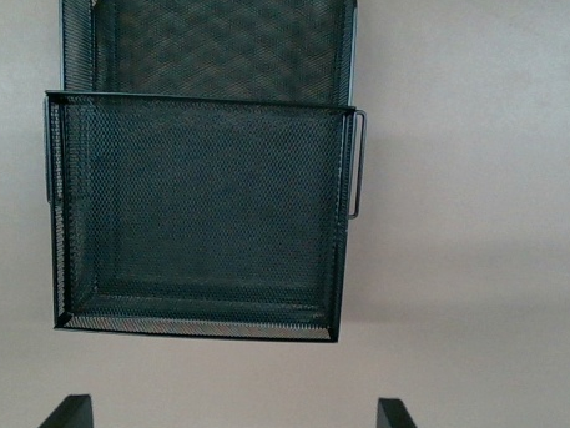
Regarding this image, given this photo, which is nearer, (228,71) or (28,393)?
(228,71)

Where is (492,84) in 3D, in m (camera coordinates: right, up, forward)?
(0.226, 0.141, 0.537)

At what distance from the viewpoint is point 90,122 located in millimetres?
458

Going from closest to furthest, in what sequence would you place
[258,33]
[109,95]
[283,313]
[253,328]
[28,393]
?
[109,95] < [253,328] < [283,313] < [258,33] < [28,393]

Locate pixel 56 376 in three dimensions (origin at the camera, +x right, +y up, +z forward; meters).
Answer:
(-0.277, -0.197, 0.567)

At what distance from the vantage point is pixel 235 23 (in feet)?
1.70

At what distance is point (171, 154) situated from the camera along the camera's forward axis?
52.9cm

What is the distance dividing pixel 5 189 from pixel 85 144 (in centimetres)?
15.6

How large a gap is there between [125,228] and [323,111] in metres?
0.27

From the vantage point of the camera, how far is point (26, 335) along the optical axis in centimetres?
55.9

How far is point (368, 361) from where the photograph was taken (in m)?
0.58

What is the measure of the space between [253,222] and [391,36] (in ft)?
0.82

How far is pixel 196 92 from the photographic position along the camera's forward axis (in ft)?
1.73

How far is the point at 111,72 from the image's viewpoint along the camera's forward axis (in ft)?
1.69

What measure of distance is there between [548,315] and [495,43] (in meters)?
0.32

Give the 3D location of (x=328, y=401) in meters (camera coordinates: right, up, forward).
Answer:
(0.053, -0.229, 0.581)

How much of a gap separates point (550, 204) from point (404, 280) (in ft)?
0.61

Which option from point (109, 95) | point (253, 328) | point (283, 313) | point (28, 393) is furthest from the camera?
point (28, 393)

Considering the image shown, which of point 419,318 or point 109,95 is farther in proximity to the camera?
point 419,318

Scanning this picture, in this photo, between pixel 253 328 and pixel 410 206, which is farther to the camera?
pixel 410 206

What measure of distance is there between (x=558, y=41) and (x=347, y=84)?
0.25 metres

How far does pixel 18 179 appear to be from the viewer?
21.03 inches

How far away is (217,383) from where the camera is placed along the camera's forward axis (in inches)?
22.62
